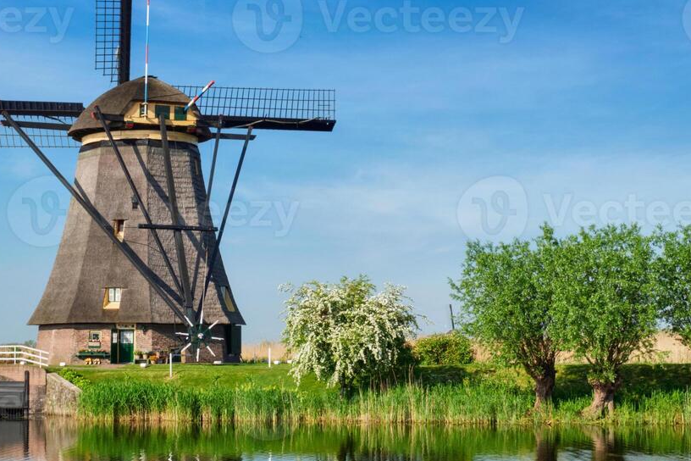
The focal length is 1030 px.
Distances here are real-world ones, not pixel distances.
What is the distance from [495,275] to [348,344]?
5.97 metres

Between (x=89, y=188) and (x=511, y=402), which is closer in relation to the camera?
(x=511, y=402)

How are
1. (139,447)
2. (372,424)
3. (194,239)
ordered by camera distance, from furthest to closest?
(194,239)
(372,424)
(139,447)

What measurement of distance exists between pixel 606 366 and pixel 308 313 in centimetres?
1109

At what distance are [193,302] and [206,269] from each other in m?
2.00

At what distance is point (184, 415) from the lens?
125 ft

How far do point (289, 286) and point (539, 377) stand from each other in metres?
10.2

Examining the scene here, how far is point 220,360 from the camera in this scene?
1842 inches

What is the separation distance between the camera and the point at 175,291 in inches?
1832

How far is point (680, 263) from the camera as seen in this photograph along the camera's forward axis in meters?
38.8

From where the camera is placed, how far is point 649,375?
134ft

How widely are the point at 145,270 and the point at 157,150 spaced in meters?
5.74

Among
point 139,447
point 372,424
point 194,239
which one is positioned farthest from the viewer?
point 194,239

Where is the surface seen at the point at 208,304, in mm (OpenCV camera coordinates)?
(-6292, 3409, 47396)

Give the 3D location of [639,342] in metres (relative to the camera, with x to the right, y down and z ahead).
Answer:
(10.74, 4.10, 37.96)

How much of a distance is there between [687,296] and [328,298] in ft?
43.7

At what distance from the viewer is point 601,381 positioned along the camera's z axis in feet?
119

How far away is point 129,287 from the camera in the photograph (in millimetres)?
46742

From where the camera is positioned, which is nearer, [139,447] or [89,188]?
[139,447]

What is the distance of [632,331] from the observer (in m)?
36.1

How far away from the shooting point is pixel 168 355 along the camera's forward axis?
4653 centimetres

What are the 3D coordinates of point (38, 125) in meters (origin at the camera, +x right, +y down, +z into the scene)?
(-14.31, -4.87, 47.99)

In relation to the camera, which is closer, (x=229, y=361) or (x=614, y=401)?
(x=614, y=401)
